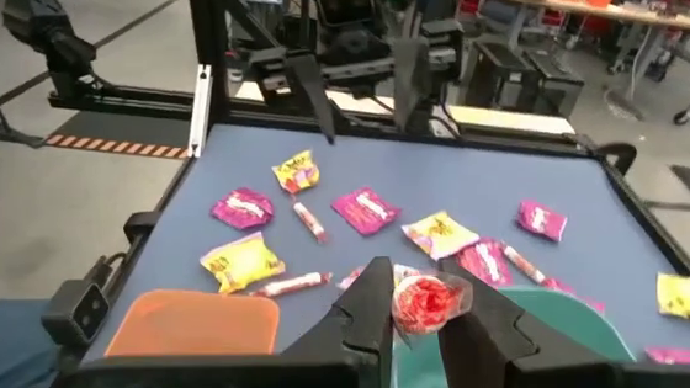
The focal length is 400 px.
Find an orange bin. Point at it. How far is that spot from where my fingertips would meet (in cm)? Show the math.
Where the fingertips would meet: pixel (422, 271), depth ≈ 10.9 cm
Orange bin: pixel (180, 323), depth ≈ 37.5 cm
Forward = object depth − fingertip depth = 37.5 − 10.9 = 26.6 cm
Right of the fingertips ≈ -20.3 cm
Down from the fingertips ≈ 9.5 cm
Total distance = √(forward² + right² + down²) = √(26.6² + (-20.3)² + 9.5²) = 34.8 cm
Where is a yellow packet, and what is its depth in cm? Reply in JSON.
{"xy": [240, 262], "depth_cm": 45.3}
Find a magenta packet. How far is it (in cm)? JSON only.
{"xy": [244, 208], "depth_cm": 54.1}
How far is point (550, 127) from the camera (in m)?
0.868
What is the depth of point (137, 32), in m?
3.119
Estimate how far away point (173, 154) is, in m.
1.960
